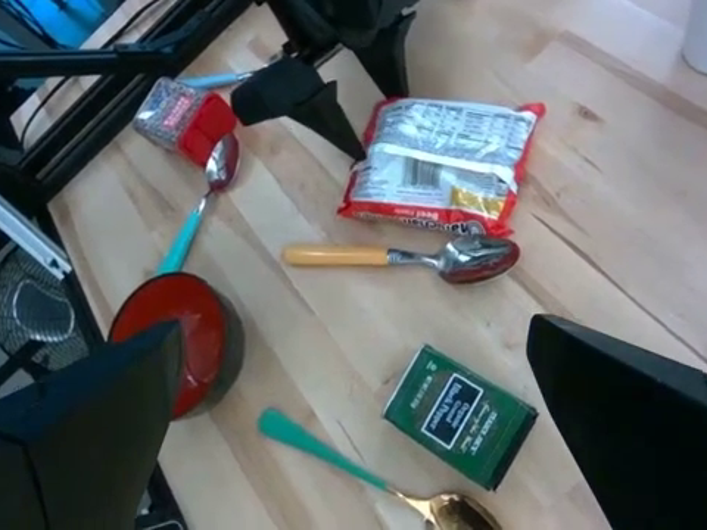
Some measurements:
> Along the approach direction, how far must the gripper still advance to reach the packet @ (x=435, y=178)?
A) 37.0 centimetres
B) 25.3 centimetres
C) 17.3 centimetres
B
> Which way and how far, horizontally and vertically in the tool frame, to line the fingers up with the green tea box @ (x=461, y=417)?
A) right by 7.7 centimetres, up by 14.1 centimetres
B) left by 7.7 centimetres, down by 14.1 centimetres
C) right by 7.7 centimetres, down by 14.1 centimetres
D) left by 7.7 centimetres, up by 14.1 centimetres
C
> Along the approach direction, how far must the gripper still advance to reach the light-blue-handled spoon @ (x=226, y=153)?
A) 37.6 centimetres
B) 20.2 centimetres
A
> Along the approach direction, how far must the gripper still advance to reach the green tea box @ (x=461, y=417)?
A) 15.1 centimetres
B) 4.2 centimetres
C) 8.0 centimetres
A
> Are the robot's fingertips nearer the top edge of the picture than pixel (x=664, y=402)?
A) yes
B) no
A
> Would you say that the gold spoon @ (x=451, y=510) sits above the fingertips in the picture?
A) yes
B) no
B
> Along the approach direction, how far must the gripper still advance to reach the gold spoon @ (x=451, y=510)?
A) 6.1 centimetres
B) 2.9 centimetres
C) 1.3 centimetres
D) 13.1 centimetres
D
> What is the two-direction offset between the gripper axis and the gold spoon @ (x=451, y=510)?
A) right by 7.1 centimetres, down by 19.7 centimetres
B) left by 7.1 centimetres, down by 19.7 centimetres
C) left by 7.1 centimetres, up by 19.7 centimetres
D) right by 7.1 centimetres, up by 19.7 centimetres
A
